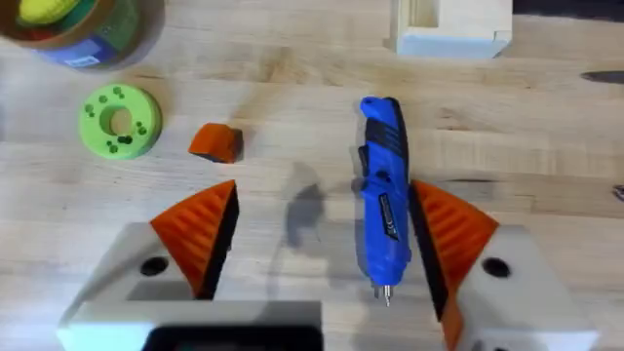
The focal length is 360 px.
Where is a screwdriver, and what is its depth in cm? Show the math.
Position in the image: (382, 190)
Opposite edges: (381, 97), (388, 306)
Size in pixels = √((388 − 381)² + (306 − 97)²) = 209 px
Physical size ≈ 23.0 cm
Distance from the camera = focal length × physical size / size in pixels = 360 × 23.0 / 209 = 39.6 cm
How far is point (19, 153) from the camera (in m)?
0.43
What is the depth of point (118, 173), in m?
0.42
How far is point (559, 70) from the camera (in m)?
0.42
